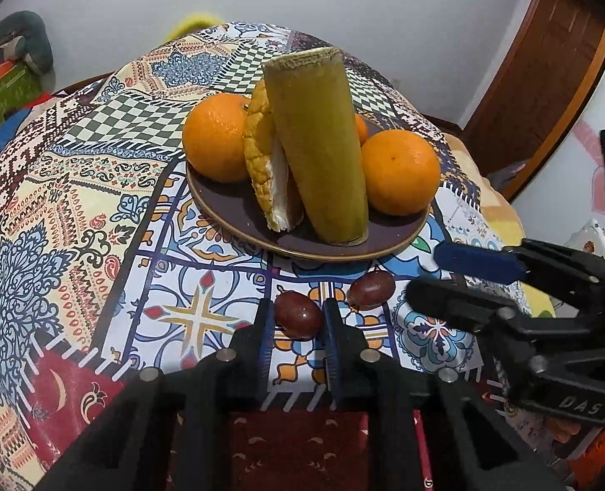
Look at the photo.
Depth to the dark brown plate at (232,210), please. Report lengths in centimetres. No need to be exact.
around 15 centimetres
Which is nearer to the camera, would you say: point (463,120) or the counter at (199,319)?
the counter at (199,319)
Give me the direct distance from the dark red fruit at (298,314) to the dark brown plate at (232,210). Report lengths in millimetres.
around 78 millimetres
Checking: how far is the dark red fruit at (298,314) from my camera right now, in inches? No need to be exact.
around 5 inches
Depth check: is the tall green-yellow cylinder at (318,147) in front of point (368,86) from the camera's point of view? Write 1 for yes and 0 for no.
1
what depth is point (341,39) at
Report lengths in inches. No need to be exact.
around 44 inches
